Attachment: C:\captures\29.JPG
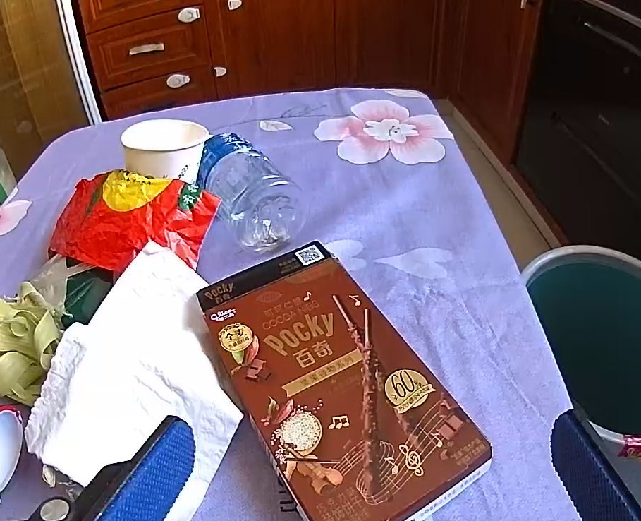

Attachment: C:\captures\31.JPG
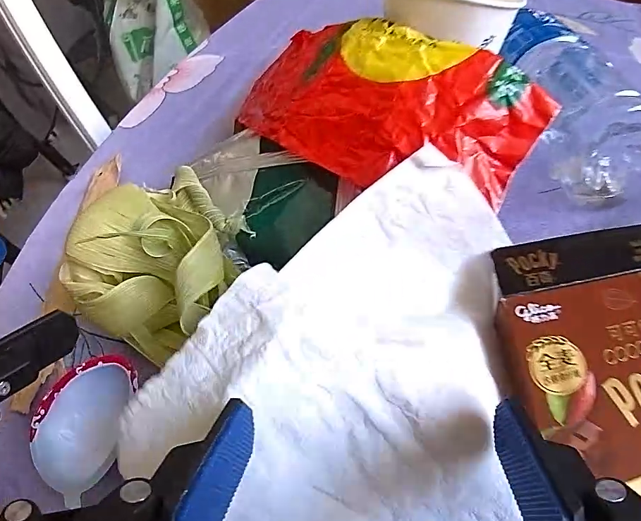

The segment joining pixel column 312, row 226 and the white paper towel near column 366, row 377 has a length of 8.6 cm.
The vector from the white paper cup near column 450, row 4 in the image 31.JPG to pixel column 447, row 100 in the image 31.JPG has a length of 5.0 cm.
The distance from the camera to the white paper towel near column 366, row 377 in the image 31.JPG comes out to 12.4 cm.
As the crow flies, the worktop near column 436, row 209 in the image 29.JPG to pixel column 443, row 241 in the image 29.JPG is 4.4 cm.
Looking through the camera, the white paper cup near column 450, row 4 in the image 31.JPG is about 15.8 cm away.
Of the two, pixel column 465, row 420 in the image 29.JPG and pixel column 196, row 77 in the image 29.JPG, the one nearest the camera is pixel column 465, row 420 in the image 29.JPG.
